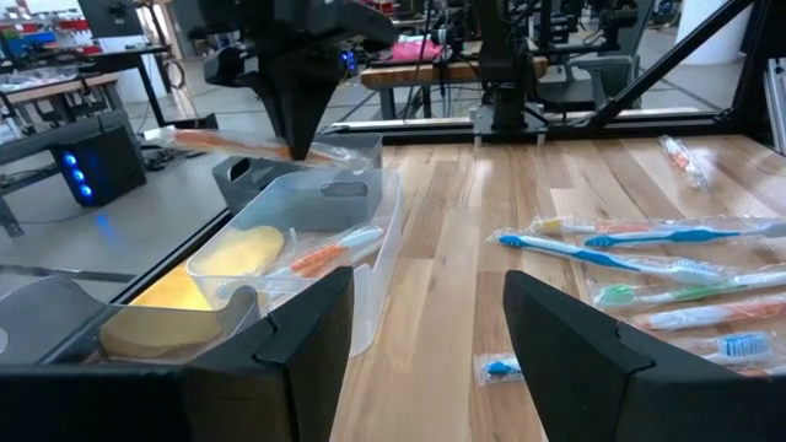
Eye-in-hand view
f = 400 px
[request] Determine whether the blue toothbrush @ (x=689, y=271) is within 600 mm of the end-effector fingertips. Yes or no?
[reply] Yes.
